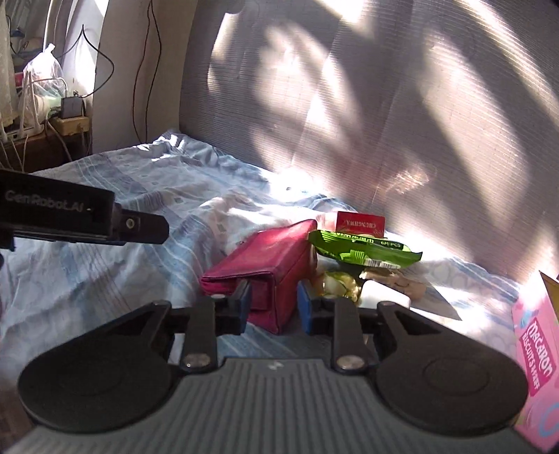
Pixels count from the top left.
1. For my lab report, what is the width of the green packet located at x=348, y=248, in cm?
2.4cm
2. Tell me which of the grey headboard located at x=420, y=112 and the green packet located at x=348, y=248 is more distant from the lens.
the grey headboard
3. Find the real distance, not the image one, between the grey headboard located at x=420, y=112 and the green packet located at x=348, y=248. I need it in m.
0.230m
